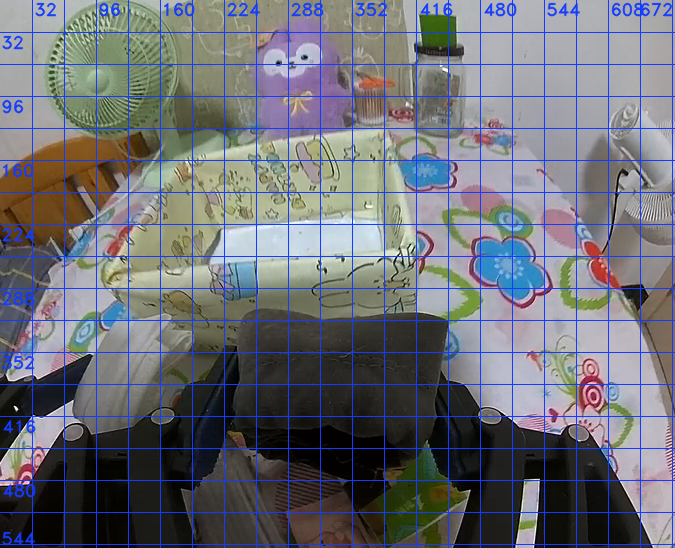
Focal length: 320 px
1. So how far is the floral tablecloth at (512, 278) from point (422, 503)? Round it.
About 0.20 metres, straight-line.
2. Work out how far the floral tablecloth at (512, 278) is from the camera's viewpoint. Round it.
Depth: 0.25 metres.
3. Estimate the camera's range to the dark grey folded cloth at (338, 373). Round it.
The camera is 0.09 metres from the dark grey folded cloth at (338, 373).
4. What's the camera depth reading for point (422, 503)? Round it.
Depth: 0.13 metres.
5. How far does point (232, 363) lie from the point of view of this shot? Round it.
Point (232, 363) sits about 0.10 metres away.
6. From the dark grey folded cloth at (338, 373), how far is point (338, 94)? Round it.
0.45 metres or so.
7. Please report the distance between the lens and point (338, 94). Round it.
The camera is 0.42 metres from point (338, 94).
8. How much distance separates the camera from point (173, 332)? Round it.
Roughly 0.12 metres from the viewpoint.
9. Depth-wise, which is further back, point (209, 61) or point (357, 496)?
Point (209, 61), by depth.
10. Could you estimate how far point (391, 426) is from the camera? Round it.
That's 0.08 metres.
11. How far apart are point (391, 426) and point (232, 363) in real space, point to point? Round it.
Best guess: 0.05 metres.
